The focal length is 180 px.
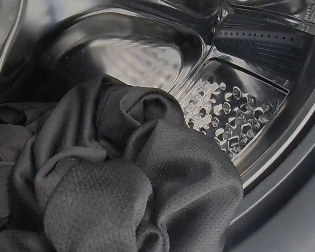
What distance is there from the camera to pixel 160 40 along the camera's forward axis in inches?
10.97

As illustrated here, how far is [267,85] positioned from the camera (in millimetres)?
250

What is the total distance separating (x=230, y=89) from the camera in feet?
0.97

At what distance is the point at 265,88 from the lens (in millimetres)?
250

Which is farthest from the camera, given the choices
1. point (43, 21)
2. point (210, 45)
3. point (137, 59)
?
point (210, 45)

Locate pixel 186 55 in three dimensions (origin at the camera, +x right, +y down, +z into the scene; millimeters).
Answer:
(53, -126, 326)

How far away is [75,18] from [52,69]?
0.219 feet

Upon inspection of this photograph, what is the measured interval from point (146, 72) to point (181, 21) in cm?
9.7

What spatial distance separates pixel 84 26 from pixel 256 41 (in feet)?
0.69

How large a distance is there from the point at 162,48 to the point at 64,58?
15.3cm

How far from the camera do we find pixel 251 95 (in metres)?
0.27

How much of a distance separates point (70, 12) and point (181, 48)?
18.8cm

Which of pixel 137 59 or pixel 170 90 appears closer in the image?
pixel 137 59

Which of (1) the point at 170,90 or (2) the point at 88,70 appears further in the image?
(1) the point at 170,90

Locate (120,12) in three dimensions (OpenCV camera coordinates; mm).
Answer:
(-39, -141, 210)

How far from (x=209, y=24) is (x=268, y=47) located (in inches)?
4.95

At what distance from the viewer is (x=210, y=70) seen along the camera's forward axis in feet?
1.09

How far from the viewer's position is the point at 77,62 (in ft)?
0.71

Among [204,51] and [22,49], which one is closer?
[22,49]

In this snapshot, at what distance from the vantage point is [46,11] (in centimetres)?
16.0

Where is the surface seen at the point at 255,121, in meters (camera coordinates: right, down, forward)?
(0.137, -0.010, 0.248)

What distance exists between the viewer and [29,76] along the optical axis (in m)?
0.18

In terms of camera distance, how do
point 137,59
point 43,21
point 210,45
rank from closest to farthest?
point 43,21, point 137,59, point 210,45
